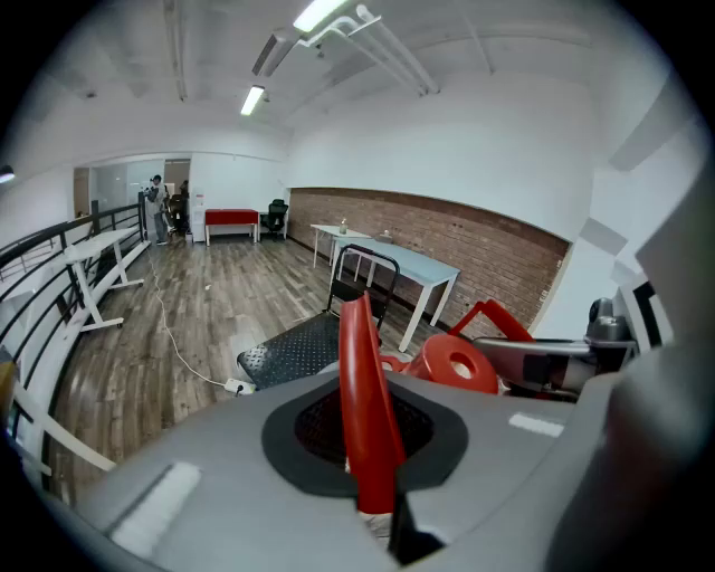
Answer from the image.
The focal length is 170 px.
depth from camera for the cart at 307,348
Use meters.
About 1.082 m
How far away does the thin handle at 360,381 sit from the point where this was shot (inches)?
About 3.0 in
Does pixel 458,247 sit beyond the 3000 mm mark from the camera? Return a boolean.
False
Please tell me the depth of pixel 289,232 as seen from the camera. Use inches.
About 173.1 in
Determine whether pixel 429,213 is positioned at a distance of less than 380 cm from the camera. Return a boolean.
True
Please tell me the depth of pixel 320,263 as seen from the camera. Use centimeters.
About 309.7 cm
